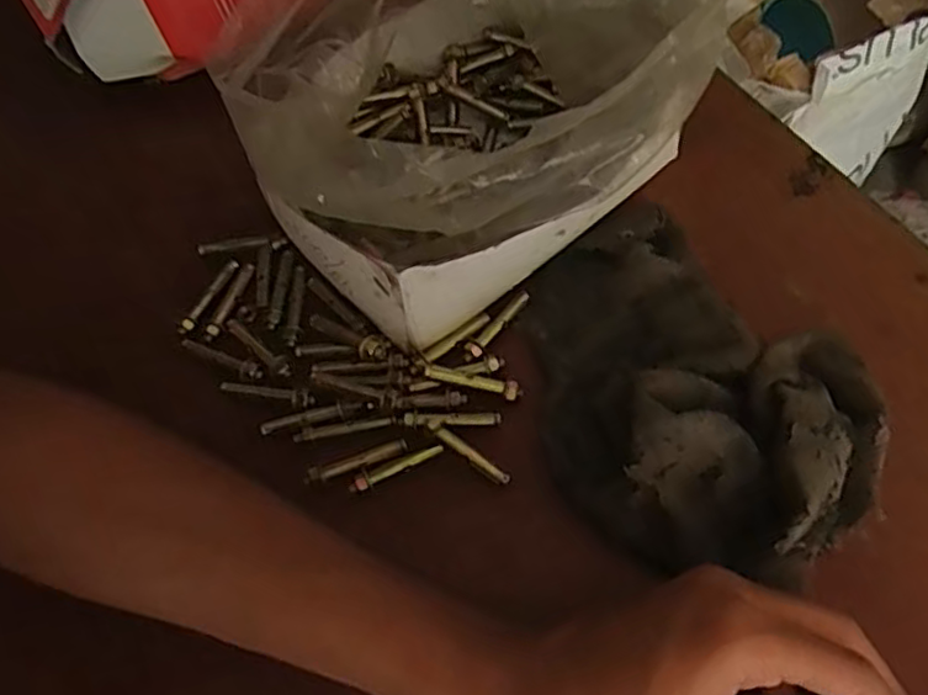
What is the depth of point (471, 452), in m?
0.345
